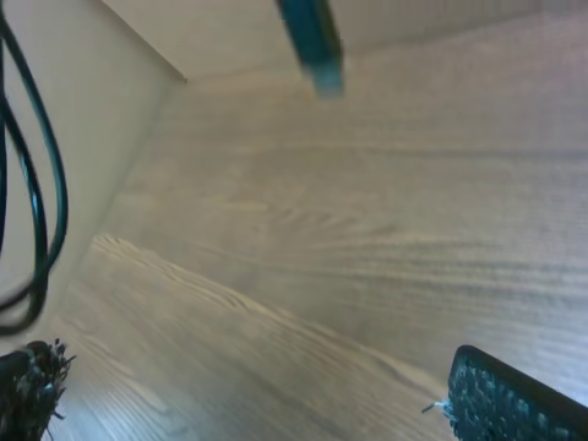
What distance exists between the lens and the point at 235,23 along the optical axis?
0.636m

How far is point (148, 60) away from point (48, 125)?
269 mm

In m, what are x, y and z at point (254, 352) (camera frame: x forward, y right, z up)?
(0.441, -0.045, -0.147)

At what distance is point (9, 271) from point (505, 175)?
83.9 centimetres

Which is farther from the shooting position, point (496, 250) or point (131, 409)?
point (131, 409)

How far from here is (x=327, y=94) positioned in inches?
22.43

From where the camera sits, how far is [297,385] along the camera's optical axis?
1.287 ft

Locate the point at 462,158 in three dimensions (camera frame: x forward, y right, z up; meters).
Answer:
(0.402, 0.163, 0.060)

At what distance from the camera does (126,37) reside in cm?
82.0

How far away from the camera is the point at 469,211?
374 mm

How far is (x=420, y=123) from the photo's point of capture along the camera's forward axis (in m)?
0.451

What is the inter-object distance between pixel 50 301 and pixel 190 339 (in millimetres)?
468

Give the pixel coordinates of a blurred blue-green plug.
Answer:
(309,43)

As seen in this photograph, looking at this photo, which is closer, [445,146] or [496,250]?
[496,250]

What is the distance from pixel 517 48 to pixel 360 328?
1.071ft

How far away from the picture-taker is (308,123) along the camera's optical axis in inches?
22.31

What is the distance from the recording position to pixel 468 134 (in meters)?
0.410

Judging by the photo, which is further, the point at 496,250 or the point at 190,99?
the point at 190,99
